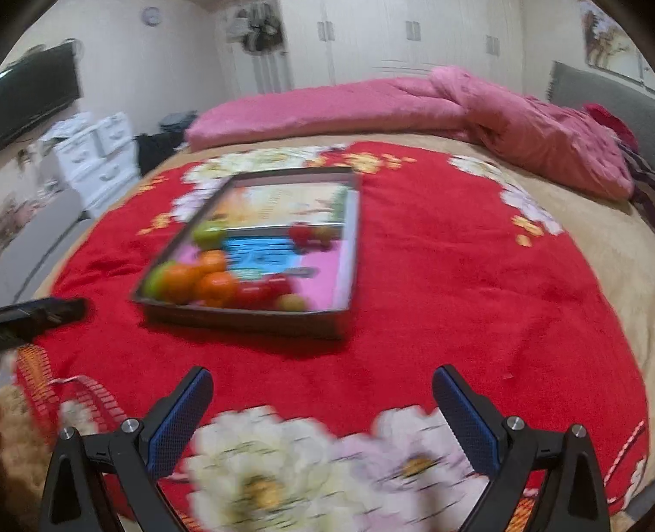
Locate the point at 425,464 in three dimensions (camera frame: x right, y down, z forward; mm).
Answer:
(61, 120, 120)

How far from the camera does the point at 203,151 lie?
0.776 metres

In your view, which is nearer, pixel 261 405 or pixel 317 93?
pixel 261 405

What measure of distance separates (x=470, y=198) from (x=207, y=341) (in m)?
0.388

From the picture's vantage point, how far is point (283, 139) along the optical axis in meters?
0.731

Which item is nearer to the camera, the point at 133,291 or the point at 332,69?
the point at 133,291

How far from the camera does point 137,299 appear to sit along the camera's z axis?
22.0 centimetres

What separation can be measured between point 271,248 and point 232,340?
12.5 cm

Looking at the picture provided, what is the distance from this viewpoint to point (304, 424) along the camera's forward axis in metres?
0.157

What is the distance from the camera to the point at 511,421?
0.191 ft

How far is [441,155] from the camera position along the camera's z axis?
0.479 metres

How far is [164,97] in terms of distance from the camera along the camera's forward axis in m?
1.764

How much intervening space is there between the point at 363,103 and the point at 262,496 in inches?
34.63

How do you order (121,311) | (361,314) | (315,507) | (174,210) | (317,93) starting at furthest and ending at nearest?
(317,93)
(174,210)
(121,311)
(361,314)
(315,507)

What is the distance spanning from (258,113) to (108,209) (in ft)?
1.822

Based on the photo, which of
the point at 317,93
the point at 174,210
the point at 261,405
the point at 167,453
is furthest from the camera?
the point at 317,93

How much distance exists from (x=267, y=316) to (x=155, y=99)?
2.636 m

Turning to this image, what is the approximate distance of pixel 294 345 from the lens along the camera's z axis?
209mm

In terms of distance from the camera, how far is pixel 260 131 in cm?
72.4

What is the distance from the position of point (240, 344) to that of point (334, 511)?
154 mm

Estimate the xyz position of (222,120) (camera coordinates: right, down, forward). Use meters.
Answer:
(-0.356, -0.513, 0.766)

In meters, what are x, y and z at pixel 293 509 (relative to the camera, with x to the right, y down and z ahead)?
(-0.021, 0.150, 0.111)
